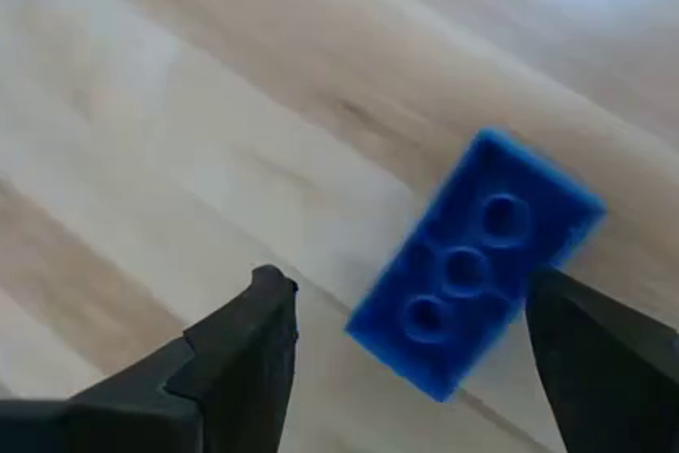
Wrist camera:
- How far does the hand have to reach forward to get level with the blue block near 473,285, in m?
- 0.018 m
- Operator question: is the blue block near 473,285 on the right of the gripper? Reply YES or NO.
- YES
